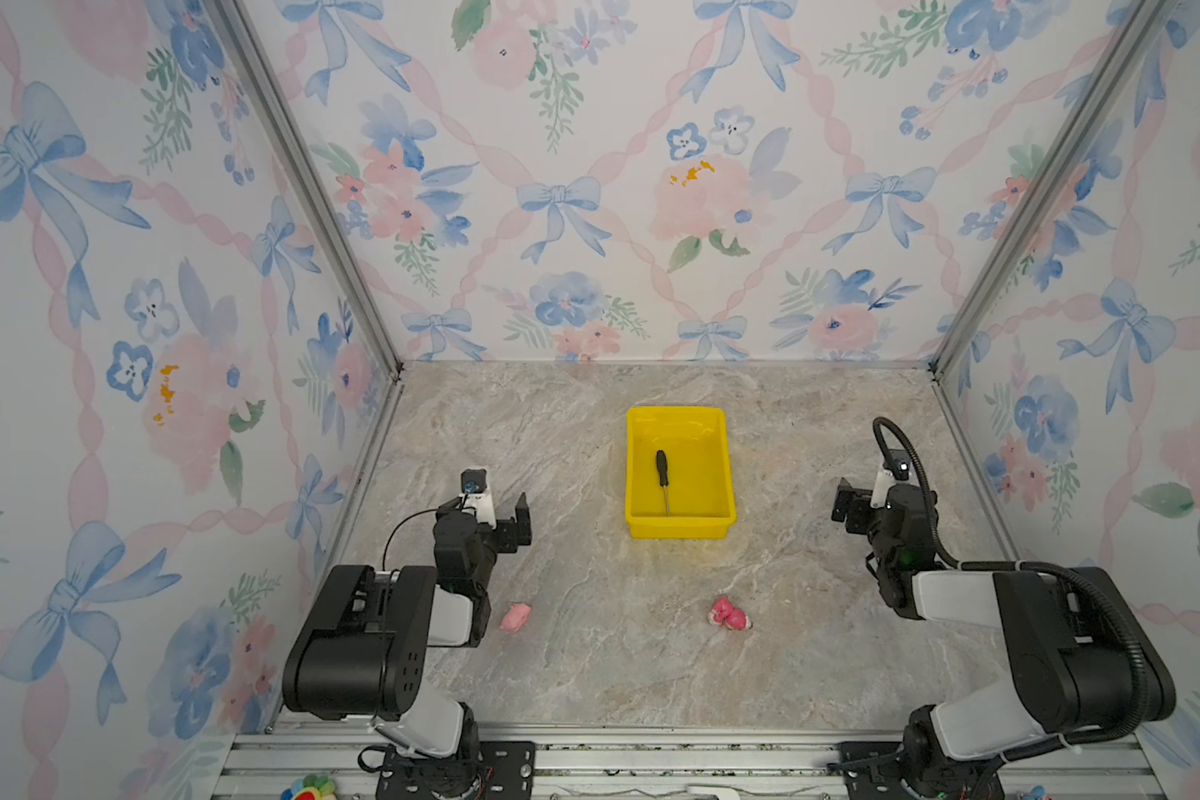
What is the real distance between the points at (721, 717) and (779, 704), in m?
0.09
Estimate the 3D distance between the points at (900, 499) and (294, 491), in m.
0.91
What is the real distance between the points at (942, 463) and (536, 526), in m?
0.76
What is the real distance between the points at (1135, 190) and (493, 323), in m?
1.06
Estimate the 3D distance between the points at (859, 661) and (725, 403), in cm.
52.3
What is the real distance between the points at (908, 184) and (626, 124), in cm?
47.5
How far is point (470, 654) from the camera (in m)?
0.85
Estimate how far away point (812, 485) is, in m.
1.04
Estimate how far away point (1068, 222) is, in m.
0.90
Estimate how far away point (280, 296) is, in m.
0.88
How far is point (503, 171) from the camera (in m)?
0.94
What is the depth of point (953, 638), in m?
0.87
